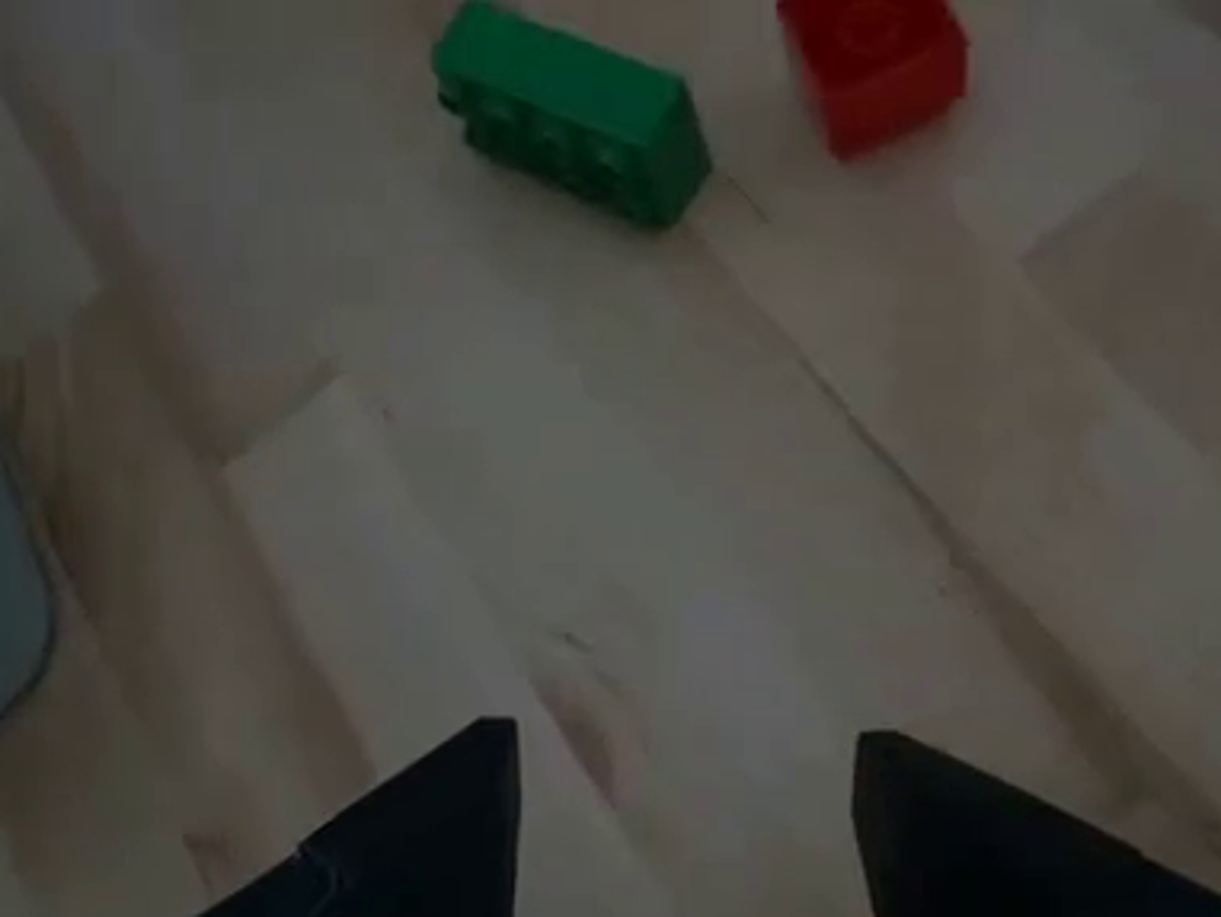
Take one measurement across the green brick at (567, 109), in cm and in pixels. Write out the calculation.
Real size ≈ 7.0 cm
Endpoints: (437, 52), (709, 171)
Size in the image = √((709 − 437)² + (171 − 52)²) = 297 px
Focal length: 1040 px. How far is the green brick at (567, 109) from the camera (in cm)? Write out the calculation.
Distance = focal length × real size ÷ size in the image = 1040 × 7.0 ÷ 297 = 24.5 cm
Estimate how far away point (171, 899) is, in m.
0.25
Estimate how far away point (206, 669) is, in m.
0.26
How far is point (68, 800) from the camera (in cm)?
26.1
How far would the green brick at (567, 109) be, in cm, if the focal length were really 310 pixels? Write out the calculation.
Distance = focal length × real size ÷ size in the image = 310 × 7.0 ÷ 297 = 7.3 cm
